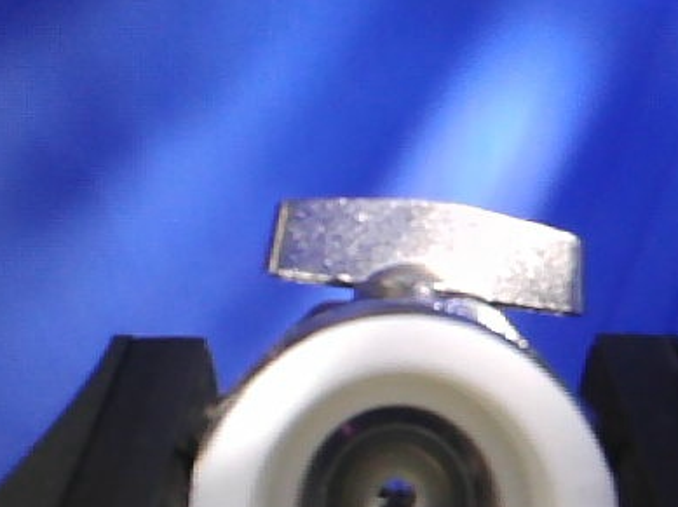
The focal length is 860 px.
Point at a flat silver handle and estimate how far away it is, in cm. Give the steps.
Pixel: (429, 255)
Edge pixels: (273, 230), (581, 268)
Size in the image = √((581 - 273)² + (268 - 230)²) = 310 px
True size ≈ 4.5 cm
Depth = focal length × true size / size in the image = 860 × 4.5 / 310 = 12.5 cm
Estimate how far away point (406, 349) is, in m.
0.09
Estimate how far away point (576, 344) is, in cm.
31.3
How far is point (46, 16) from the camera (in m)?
0.37
